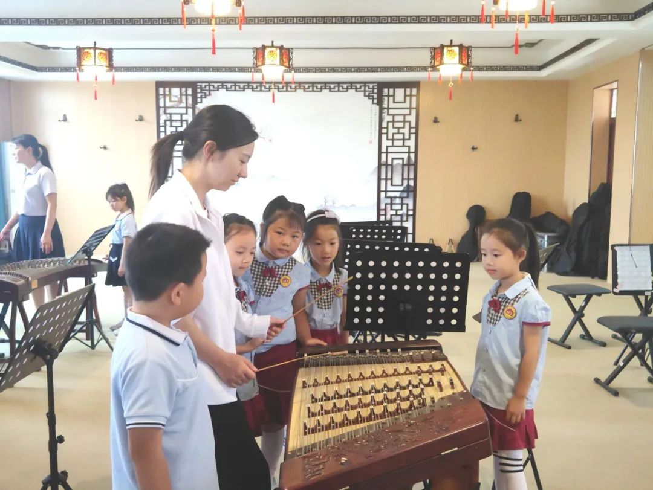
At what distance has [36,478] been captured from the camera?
8.07 feet

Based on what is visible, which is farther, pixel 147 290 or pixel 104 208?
pixel 104 208

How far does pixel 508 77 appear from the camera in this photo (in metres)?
8.21

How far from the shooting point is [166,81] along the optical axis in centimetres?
853

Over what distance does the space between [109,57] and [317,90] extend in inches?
138

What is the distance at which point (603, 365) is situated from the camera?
13.1 ft

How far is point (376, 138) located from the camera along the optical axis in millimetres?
8570

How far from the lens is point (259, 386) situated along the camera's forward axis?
6.88ft

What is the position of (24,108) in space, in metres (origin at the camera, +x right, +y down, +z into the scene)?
(-4.73, -2.14, 8.63)

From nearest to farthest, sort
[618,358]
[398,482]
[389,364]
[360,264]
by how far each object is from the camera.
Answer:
1. [398,482]
2. [389,364]
3. [360,264]
4. [618,358]

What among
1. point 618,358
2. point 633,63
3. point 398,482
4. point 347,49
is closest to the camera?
point 398,482

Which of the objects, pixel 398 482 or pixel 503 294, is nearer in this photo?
pixel 398 482

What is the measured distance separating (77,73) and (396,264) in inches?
216

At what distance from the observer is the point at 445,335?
4.92 meters

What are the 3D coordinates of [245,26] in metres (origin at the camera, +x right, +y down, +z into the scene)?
(-0.82, -2.24, 5.64)

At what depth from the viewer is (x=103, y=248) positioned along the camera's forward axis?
28.8ft

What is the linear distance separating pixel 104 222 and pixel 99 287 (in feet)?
7.40

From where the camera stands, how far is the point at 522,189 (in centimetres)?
861

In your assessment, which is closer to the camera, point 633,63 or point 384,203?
point 633,63

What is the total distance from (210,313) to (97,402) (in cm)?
238

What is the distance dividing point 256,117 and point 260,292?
6.83 metres

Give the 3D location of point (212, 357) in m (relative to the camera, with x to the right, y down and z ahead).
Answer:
(-0.28, 0.27, 1.33)

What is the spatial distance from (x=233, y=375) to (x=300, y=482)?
41cm
